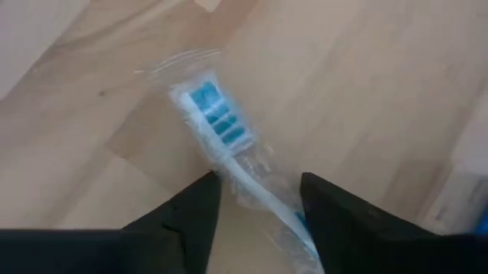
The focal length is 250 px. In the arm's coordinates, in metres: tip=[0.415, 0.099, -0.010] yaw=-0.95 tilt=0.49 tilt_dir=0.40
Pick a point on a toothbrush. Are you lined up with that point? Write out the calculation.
Toothbrush: pixel (226, 137)
Spot straight below the gripper: (265, 180)
Gap right in the picture ≈ -0.019 m
Gap up in the picture ≈ 0.017 m
Picture right, in the arm's axes = (cos(yaw), sin(yaw)) = (cos(-0.95), sin(-0.95)) = (0.582, -0.813)
Picture up, in the arm's axes = (-sin(yaw), cos(yaw)) = (0.813, 0.582)
Move = gap right × picture right + gap up × picture up = -0.019 × (0.582, -0.813) + 0.017 × (0.813, 0.582) = (0.003, 0.025) m
New position = tip + move = (0.415, 0.099) + (0.003, 0.025) = (0.418, 0.124) m
Length of the move = √(0.003² + 0.025²) = 0.025 m
Lined up (within 0.02 m)? 0.025 ≥ 0.02, so no
